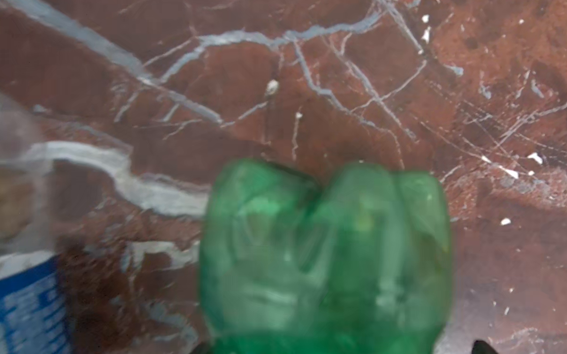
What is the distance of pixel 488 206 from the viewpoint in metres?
0.107

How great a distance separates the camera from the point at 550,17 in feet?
0.344

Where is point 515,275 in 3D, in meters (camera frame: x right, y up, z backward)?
(0.088, -0.035, -0.106)

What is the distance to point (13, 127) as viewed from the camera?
0.123 metres

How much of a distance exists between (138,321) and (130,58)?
0.275 ft

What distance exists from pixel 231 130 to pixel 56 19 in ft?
0.215

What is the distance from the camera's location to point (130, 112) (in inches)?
4.72

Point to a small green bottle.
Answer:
[322,271]

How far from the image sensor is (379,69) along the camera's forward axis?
0.111 m

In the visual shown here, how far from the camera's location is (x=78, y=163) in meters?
0.121

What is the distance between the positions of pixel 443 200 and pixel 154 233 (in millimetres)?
102

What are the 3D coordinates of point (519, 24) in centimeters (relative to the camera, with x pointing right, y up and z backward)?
(8.9, 5.4, -10.6)

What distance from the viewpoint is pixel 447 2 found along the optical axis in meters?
0.109

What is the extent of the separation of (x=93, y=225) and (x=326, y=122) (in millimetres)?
86

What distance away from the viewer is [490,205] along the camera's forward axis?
107 mm
